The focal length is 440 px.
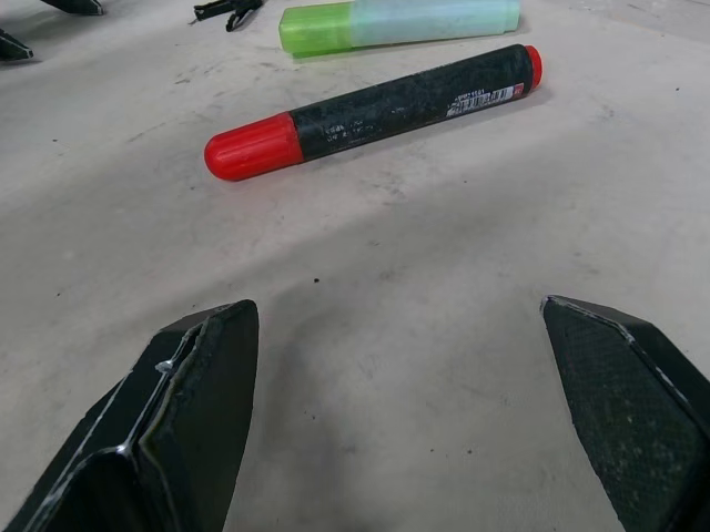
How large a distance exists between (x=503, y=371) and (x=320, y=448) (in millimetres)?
44

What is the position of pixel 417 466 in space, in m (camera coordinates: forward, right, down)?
(0.087, 0.014, 0.040)

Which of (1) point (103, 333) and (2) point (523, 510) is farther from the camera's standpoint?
(1) point (103, 333)

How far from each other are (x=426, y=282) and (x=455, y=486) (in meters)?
0.05

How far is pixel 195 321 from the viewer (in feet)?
0.26

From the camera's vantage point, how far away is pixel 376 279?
0.384 ft

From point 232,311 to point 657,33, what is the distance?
21.4cm

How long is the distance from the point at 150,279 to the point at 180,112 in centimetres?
9.5

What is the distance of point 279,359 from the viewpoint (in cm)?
10.5

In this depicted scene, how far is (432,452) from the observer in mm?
88

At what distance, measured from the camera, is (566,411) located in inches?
3.43

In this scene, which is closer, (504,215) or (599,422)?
(599,422)

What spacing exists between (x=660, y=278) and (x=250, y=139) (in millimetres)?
124

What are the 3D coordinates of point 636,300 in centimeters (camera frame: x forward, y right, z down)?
(10.6, 7.0, 0.8)

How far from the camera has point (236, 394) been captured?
7.9 centimetres

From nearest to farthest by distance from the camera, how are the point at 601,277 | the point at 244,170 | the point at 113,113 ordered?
the point at 601,277, the point at 244,170, the point at 113,113

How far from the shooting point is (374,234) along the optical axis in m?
0.13

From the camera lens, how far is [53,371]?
10.7 centimetres

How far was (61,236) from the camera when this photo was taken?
0.14 m

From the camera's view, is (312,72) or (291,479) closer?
(291,479)

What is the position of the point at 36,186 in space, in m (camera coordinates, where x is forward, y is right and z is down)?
(0.164, -0.119, -0.030)

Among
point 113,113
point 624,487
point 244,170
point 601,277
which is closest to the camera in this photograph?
point 624,487

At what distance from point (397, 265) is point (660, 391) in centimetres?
6.7
